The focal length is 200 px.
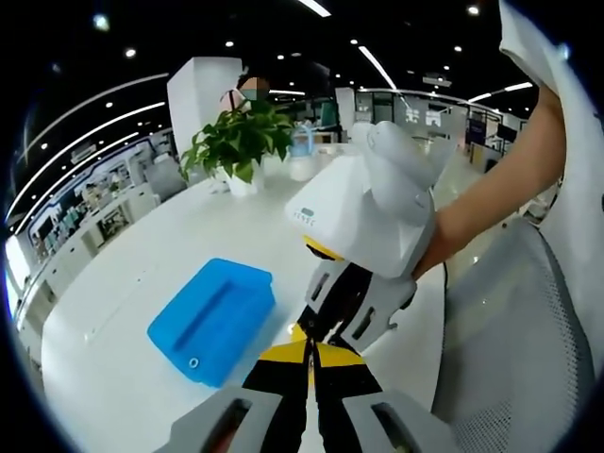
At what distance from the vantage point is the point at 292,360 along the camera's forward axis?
0.08m

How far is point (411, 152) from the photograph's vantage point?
0.07m

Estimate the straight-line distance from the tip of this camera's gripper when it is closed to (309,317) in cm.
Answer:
6.0

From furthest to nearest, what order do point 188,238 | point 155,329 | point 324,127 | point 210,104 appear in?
point 210,104 → point 324,127 → point 188,238 → point 155,329

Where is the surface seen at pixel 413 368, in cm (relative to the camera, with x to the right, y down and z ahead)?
(11.6, 14.3, 17.6)

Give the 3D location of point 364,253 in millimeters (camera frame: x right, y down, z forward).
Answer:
(24, 4, 89)

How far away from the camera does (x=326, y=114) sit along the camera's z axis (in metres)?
1.52

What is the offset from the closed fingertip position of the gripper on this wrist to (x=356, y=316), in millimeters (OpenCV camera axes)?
(28, -6, 22)

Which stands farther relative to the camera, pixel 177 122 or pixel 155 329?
pixel 177 122

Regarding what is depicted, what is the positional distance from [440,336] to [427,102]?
6.42m

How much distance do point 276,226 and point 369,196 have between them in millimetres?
397

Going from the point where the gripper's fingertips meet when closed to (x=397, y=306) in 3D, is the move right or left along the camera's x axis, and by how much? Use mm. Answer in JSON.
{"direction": "right", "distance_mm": 52}

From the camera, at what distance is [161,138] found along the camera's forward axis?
3.42 m

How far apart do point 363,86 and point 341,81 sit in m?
0.68

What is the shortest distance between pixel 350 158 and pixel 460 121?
656.0 centimetres

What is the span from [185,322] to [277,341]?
0.483ft

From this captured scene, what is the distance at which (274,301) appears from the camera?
27.5 cm

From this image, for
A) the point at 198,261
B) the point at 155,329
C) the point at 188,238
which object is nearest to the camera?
the point at 155,329

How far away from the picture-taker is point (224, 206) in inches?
24.39

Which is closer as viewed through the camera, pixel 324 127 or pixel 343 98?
pixel 324 127

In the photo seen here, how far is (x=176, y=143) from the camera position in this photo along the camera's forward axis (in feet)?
7.89

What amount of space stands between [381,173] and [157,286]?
0.46 m

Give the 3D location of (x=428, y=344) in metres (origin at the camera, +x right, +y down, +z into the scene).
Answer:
(0.145, 0.125, 0.196)

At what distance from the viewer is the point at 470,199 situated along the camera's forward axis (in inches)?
5.48

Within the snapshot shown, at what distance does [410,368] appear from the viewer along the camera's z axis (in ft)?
0.58

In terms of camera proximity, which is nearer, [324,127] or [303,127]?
[303,127]

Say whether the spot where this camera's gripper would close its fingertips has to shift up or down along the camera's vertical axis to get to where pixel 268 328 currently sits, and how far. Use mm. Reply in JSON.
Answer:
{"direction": "down", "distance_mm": 55}
